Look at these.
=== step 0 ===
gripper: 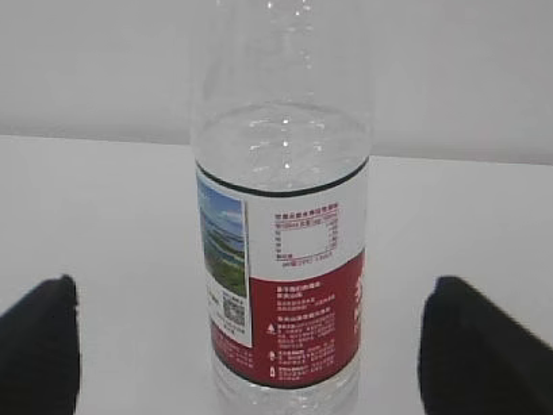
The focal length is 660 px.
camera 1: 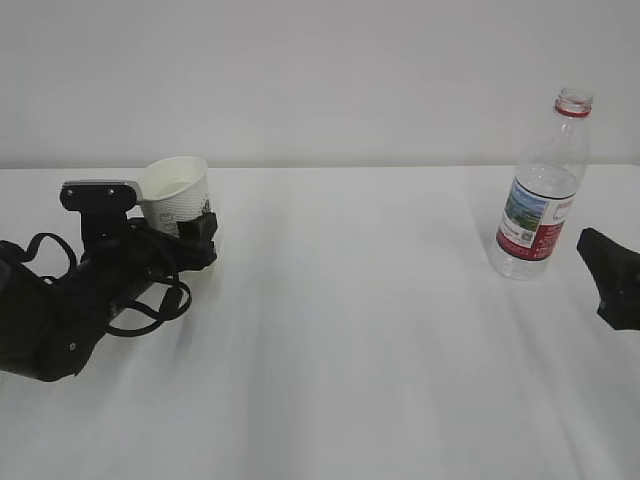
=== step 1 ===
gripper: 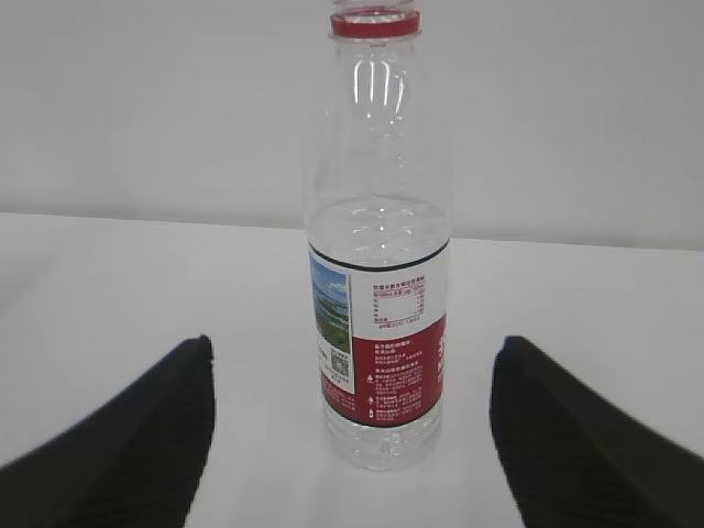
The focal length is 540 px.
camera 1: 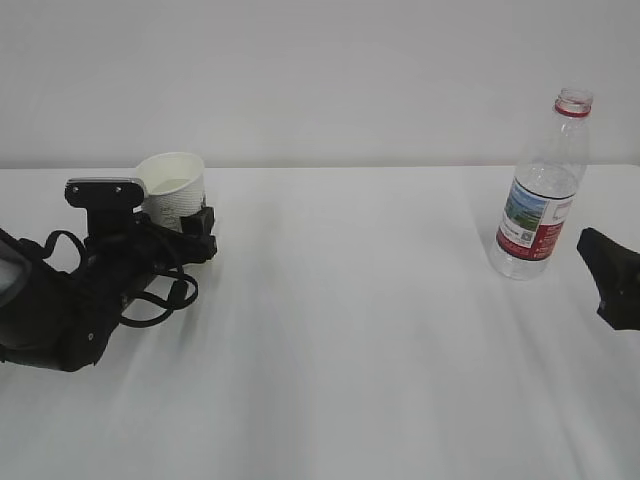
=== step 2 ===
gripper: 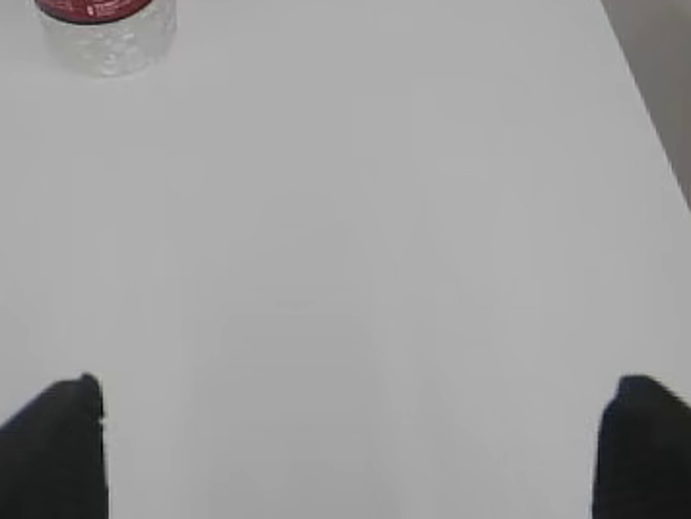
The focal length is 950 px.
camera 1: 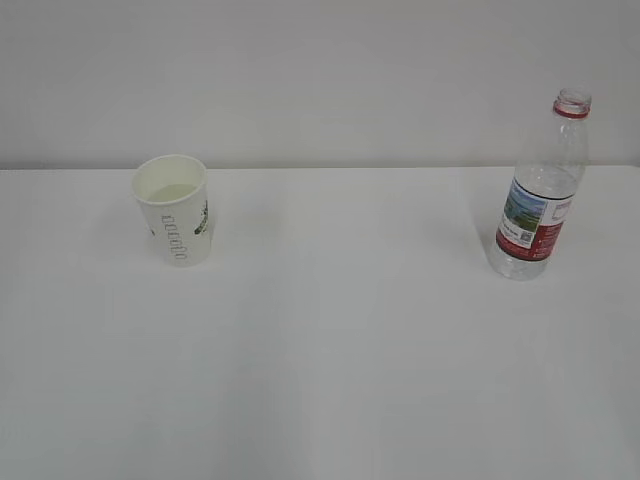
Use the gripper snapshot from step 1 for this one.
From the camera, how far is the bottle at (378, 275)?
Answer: 210 millimeters.
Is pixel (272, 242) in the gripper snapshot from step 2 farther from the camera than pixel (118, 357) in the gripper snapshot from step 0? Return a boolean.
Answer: True
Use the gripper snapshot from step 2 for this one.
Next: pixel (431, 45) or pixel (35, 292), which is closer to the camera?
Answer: Pixel (35, 292).
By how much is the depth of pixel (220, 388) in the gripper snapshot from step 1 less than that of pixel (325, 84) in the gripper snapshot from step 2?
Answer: 136 millimeters.
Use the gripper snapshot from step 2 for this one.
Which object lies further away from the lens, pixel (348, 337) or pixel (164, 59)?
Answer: Pixel (164, 59).
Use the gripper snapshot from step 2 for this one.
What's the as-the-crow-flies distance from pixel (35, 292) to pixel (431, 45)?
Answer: 228 millimeters.
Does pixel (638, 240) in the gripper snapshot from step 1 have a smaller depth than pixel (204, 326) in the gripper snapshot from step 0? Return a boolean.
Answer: False
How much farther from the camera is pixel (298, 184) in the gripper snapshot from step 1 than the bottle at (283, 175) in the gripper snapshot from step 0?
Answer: 278 millimeters.
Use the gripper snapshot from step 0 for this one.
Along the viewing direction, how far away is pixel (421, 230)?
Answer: 403 millimeters.
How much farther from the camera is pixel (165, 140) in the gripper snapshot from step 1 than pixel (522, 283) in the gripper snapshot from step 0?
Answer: 121 millimeters.
